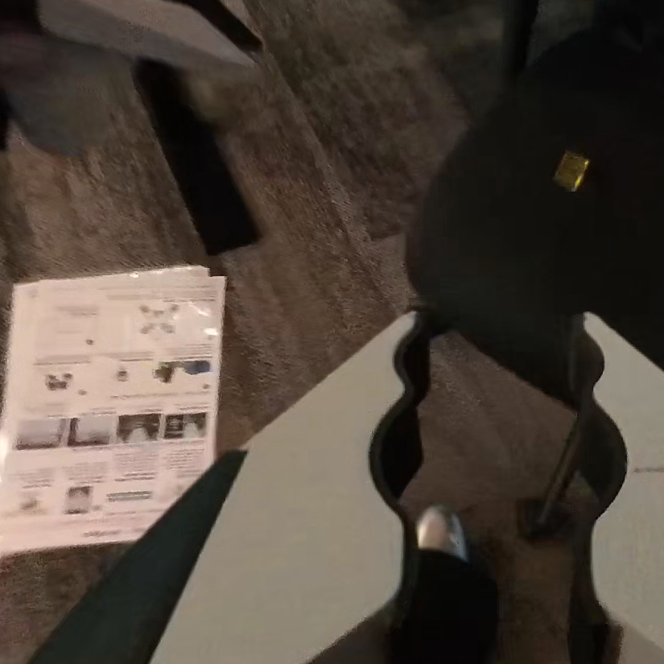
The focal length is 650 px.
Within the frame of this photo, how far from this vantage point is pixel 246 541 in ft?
0.275

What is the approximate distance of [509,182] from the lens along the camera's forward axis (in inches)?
25.80

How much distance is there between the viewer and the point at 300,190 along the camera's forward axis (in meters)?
1.269

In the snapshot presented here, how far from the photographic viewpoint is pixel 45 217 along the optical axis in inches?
50.49

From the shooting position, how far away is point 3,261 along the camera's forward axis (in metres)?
1.244

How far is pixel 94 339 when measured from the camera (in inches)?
45.47

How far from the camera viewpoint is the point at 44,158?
1.345 m

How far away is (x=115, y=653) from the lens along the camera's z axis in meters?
0.073

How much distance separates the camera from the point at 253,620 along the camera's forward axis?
2.88 inches
